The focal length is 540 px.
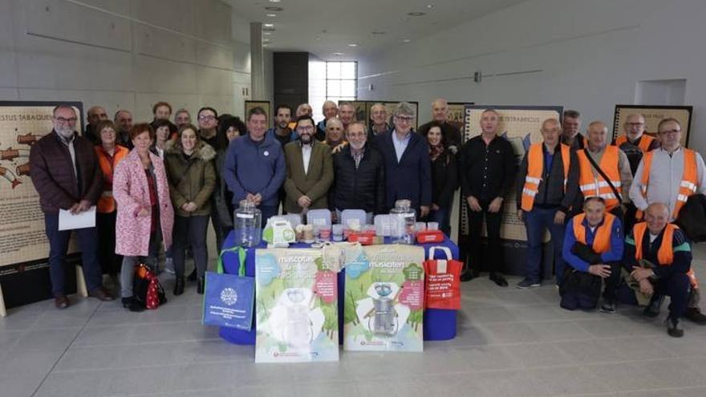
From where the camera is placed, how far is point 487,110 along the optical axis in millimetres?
4855

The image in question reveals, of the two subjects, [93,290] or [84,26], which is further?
[84,26]

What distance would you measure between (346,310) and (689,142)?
597cm

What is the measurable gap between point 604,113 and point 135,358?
7854 millimetres

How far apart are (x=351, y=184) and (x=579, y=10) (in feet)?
22.4

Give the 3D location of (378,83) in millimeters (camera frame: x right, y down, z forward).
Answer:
(1162, -5310, 24719)

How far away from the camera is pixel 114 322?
3908 millimetres

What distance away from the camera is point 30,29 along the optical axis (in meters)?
5.72

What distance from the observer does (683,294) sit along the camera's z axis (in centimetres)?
375

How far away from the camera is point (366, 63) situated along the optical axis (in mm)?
26750

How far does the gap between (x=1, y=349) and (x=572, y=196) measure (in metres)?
4.36

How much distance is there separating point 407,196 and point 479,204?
0.82m

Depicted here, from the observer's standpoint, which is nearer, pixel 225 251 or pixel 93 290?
pixel 225 251

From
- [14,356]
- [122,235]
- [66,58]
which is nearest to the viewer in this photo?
[14,356]

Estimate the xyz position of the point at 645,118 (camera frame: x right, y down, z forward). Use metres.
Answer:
(3.70, -1.02, 6.81)

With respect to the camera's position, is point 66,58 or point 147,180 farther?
point 66,58

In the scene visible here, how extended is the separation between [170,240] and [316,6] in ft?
30.5

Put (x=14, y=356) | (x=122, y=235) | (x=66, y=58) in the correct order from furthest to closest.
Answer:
1. (x=66, y=58)
2. (x=122, y=235)
3. (x=14, y=356)

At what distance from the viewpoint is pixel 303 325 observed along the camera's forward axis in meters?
3.25

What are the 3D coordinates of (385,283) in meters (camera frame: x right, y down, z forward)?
(0.20, 0.52, 3.32)

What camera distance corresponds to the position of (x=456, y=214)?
742 centimetres

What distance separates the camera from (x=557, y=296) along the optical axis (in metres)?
4.58

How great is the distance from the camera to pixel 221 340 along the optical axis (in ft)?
11.8
